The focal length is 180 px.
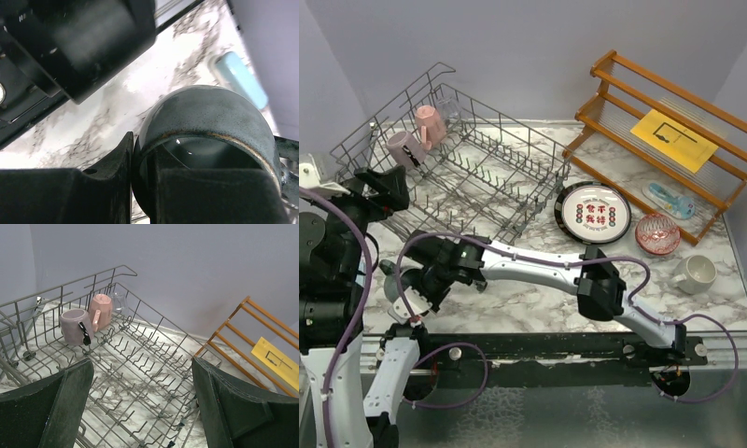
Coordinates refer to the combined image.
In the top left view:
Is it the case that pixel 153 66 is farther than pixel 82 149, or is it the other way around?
pixel 153 66

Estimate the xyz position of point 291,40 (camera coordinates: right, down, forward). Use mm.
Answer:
(226, -115, 291)

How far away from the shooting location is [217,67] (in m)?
0.28

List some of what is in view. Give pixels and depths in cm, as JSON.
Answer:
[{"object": "grey-teal mug", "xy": [205, 112], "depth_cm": 9.9}]

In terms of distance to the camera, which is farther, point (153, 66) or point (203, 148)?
point (153, 66)

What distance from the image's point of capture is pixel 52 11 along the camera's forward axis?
2.92 inches

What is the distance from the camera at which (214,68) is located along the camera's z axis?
0.29 metres

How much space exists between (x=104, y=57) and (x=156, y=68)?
0.17m

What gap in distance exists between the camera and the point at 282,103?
37.3 cm

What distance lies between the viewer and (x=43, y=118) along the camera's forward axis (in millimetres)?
209

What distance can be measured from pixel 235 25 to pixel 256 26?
41mm

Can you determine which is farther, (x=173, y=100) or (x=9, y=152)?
(x=9, y=152)

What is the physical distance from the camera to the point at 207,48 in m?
0.29

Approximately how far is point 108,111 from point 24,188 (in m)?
0.21

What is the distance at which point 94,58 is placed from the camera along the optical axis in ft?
0.31

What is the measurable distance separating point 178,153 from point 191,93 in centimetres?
5.9

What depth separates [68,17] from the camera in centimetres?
7.8

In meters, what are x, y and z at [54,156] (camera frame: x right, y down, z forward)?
(-0.115, 0.053, 0.217)
